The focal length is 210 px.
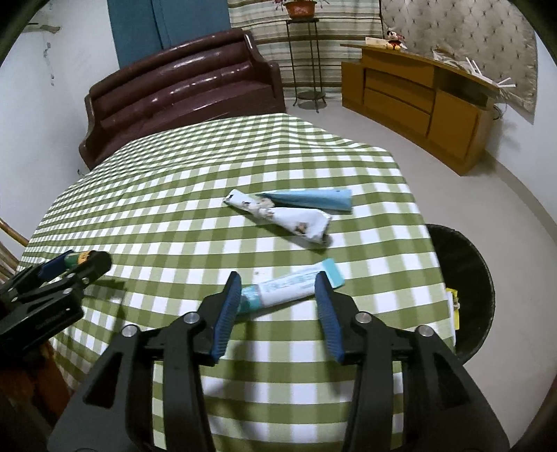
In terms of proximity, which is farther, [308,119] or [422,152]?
[308,119]

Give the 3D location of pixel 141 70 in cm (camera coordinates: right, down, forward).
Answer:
(-131.4, -147.5, 132.8)

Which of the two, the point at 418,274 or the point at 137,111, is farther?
the point at 137,111

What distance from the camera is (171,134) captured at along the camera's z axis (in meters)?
0.44

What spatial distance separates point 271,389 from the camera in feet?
0.33

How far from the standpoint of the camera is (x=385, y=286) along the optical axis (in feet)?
0.43

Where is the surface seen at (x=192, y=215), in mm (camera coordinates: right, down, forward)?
(-88, -10, 209)

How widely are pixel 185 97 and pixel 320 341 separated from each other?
2.12 m

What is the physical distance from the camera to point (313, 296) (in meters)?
0.14

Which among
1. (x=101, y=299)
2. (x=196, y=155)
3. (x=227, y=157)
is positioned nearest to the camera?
(x=101, y=299)

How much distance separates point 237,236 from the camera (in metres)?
0.18

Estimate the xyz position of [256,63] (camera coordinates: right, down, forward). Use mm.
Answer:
(-206, -1510, 1587)

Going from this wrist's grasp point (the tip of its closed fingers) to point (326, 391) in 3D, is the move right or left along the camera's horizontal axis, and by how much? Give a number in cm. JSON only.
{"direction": "right", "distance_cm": 2.6}

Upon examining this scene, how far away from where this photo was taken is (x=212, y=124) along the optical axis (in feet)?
1.39

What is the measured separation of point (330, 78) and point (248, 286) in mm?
2265

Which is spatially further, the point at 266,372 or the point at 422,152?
the point at 422,152

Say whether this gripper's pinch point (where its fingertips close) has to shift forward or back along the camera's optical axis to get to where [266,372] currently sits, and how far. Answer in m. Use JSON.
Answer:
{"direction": "back", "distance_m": 0.021}

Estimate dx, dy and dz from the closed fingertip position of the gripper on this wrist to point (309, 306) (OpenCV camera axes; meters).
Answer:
(0.019, 0.017, 0.005)

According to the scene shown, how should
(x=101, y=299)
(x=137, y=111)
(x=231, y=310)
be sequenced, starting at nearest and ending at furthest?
(x=231, y=310) → (x=101, y=299) → (x=137, y=111)

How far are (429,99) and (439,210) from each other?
0.75 meters

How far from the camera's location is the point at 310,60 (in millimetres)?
1596

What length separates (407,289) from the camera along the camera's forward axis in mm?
125

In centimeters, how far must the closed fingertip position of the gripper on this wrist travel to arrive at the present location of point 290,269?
2.7

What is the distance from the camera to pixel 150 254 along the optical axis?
18.2cm

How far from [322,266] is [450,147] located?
4.794 ft

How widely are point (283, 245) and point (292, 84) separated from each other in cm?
216.8

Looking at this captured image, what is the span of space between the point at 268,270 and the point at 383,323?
0.10 metres
